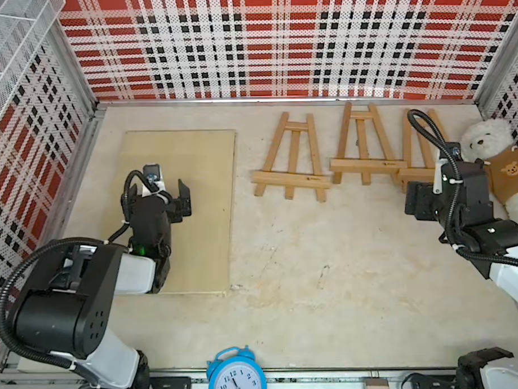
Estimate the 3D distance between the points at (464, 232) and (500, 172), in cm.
46.0
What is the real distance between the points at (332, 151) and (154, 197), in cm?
53.3
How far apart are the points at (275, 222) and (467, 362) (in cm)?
47.0
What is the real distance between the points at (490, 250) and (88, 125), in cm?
110.1
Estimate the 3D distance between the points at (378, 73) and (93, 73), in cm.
83.3
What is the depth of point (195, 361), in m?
0.798
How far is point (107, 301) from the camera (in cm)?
49.7
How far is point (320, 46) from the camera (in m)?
1.148
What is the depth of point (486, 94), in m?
1.214
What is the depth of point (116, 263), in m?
0.516
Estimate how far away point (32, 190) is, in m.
0.988
